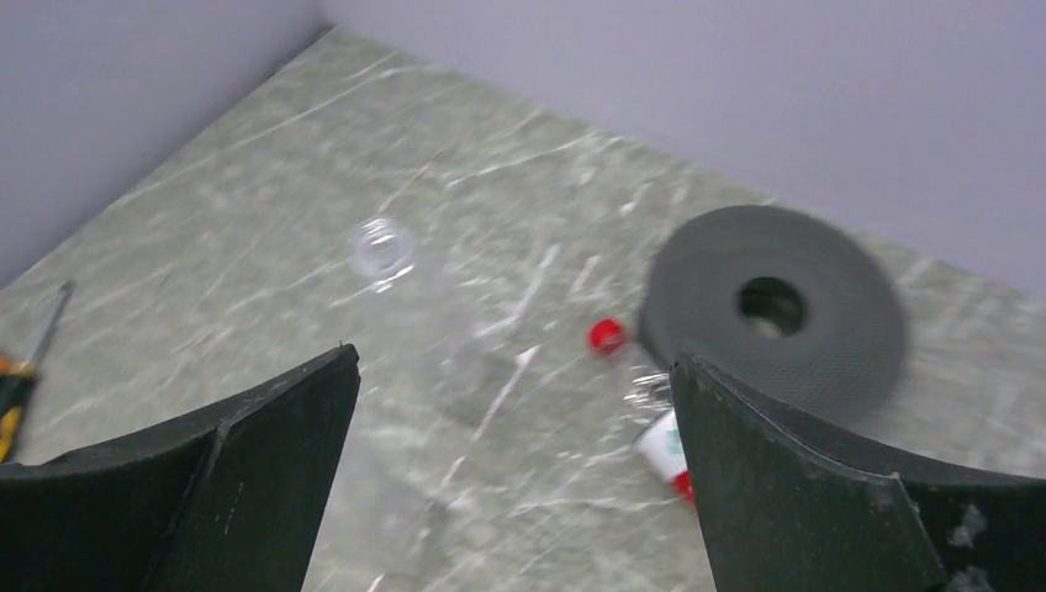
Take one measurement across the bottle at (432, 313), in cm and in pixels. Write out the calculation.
Physical span ≈ 7.5 cm
Opposite edges: (387, 336), (460, 300)
Span in the image = sqrt((460 - 387)^2 + (336 - 300)^2) = 81 px
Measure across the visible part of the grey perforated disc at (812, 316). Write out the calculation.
Physical span ≈ 19.3 cm
Opposite edges: (654, 265), (905, 346)
Span in the image = sqrt((905 - 654)^2 + (346 - 265)^2) = 264 px
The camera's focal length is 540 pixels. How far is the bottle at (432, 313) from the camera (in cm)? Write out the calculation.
Distance = focal length * physical span / span in the image = 540 * 7.5 / 81 = 50.0 cm
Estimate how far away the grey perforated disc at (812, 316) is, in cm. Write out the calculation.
Distance = focal length * physical span / span in the image = 540 * 19.3 / 264 = 39.5 cm
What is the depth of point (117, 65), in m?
0.566
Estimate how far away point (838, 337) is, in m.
0.400
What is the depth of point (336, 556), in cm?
40.1
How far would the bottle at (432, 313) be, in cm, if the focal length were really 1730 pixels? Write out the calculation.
Distance = focal length * physical span / span in the image = 1730 * 7.5 / 81 = 160.2 cm
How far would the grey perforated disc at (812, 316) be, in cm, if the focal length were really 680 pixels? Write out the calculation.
Distance = focal length * physical span / span in the image = 680 * 19.3 / 264 = 49.7 cm
